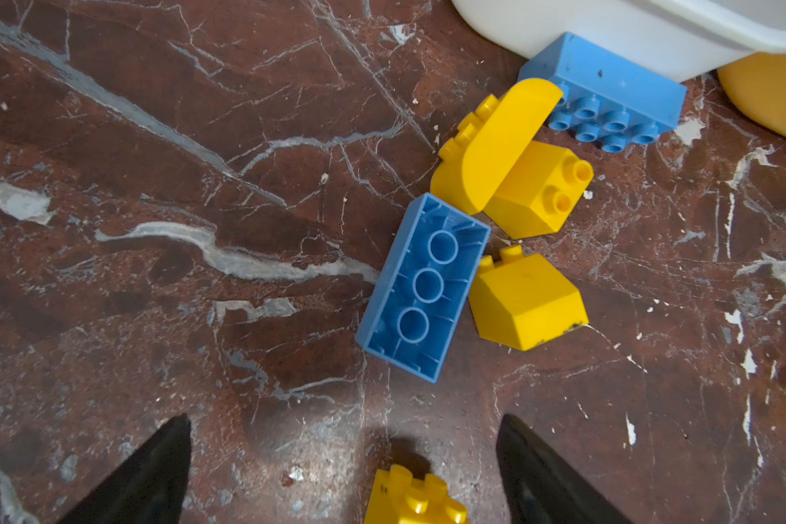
For the white tub at column 685, row 1 to come early in a sideways sweep across the picture, which side should the sweep start on, left or right?
Right
Does hugging the left side of the frame give less or more clearance from the white tub at column 685, row 1 than hugging the right side?
More
Suppose the photo is turned upside down. Does the yellow lego at column 479, row 155 end up nearer the top than the blue lego at column 407, row 326?
No
